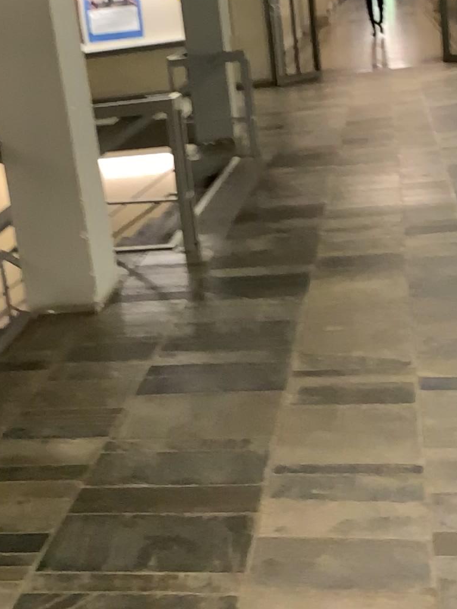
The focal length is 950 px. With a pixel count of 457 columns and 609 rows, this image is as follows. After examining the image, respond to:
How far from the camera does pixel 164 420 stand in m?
3.38

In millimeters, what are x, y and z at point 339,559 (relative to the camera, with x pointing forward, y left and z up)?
(2507, -276, -641)

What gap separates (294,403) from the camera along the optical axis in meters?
3.40

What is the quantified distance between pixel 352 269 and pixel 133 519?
222cm

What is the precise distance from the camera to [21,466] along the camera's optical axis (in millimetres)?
3180

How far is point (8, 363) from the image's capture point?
13.4 ft

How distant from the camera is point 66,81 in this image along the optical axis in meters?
4.36

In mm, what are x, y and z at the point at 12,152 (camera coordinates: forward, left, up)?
(4417, 1025, 716)

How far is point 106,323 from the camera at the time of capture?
441 cm

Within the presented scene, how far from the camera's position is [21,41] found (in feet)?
13.8

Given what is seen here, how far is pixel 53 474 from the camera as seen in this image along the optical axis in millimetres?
3104

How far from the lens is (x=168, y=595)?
2438mm

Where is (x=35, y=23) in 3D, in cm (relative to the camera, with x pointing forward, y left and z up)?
(418, 88, 128)
